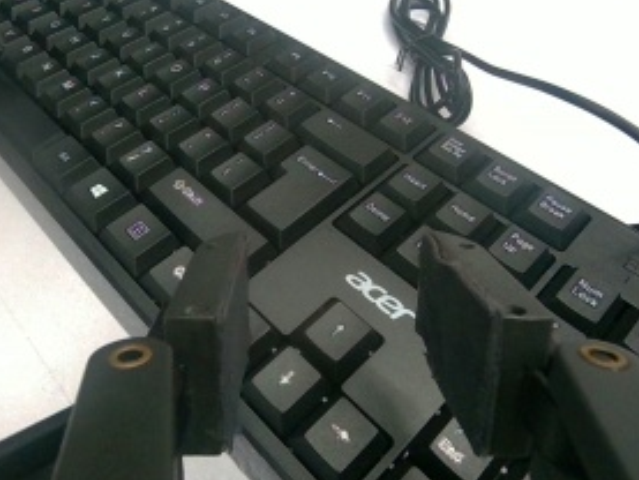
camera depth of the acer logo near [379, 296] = 14.5 centimetres
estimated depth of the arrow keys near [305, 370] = 12.8 centimetres
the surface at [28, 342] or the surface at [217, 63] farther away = The surface at [217, 63]
